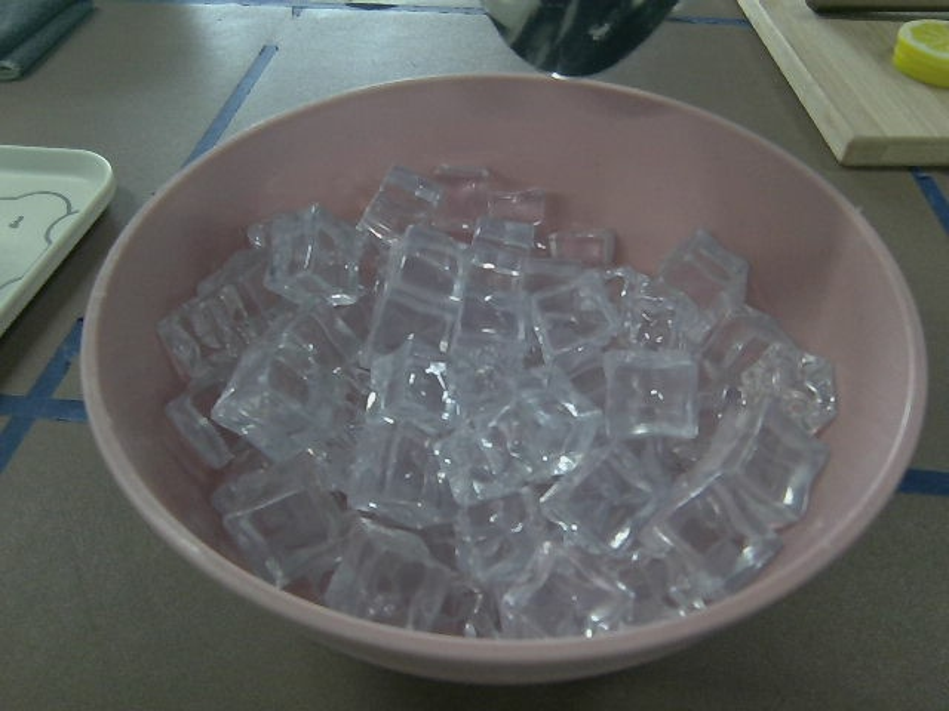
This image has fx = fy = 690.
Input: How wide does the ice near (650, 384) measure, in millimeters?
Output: 25 millimeters
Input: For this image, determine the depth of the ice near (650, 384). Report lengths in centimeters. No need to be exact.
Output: 19 centimeters
